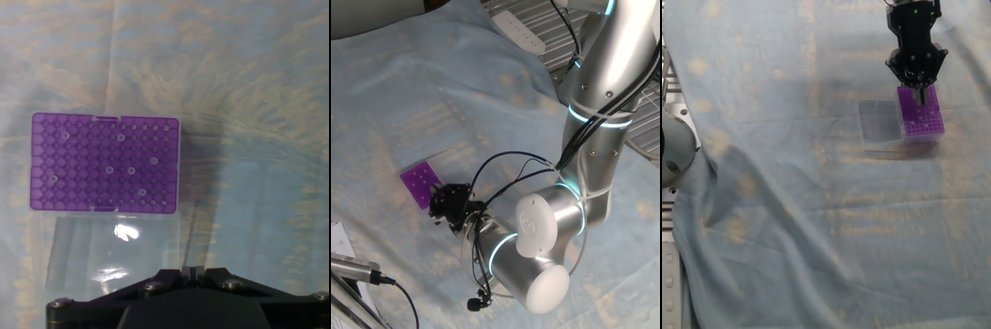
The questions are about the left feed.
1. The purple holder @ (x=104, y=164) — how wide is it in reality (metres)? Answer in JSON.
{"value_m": 0.077}
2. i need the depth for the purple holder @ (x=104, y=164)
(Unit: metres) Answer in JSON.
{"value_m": 0.339}
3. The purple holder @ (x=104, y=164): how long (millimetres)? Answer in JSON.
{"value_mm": 120}
